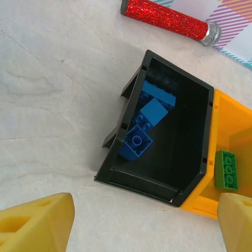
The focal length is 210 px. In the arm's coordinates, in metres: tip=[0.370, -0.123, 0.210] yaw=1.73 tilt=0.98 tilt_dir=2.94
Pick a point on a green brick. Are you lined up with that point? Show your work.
Green brick: at (226, 169)
Spot straight below the gripper: (72, 215)
Offset right in the image ≈ 0.232 m
Offset up in the image ≈ 0.072 m
Image right, in the arm's axes = (cos(yaw), sin(yaw)) = (cos(1.73), sin(1.73)) = (-0.159, 0.987)
Image up, in the arm's axes = (-sin(yaw), cos(yaw)) = (-0.987, -0.159)
Move = offset right × image right + offset up × image up = 0.232 × (-0.159, 0.987) + 0.072 × (-0.987, -0.159) = (-0.108, 0.218) m
Target = tip + move = (0.370, -0.123) + (-0.108, 0.218) = (0.262, 0.095) m
Length of the move = √((-0.108)² + 0.218²) = 0.243 m
Lined up (within 0.02 m)? 0.243 ≥ 0.02, so no
